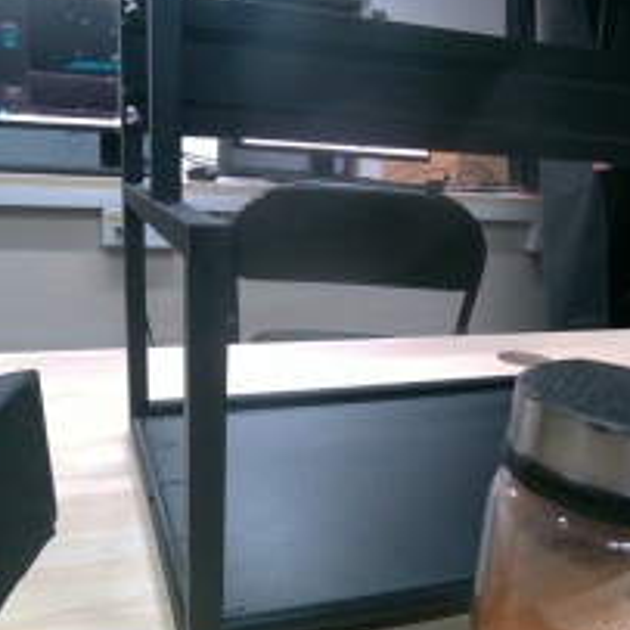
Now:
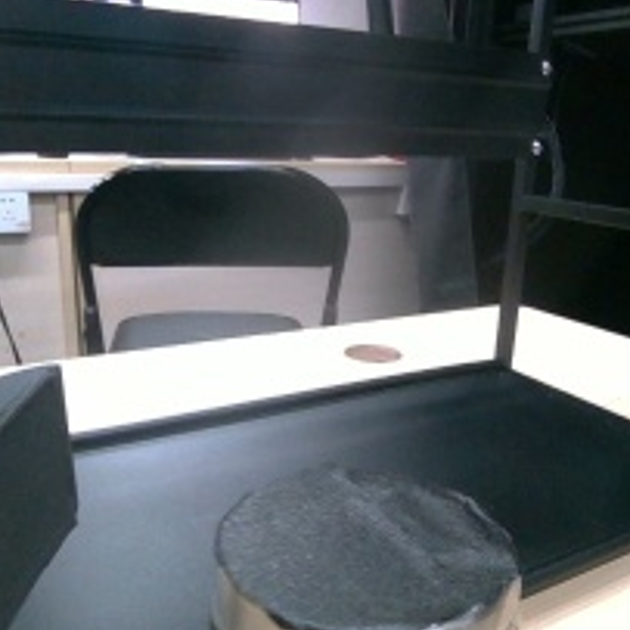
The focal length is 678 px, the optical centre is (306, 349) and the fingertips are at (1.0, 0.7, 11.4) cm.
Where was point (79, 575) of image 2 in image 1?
[294, 496]
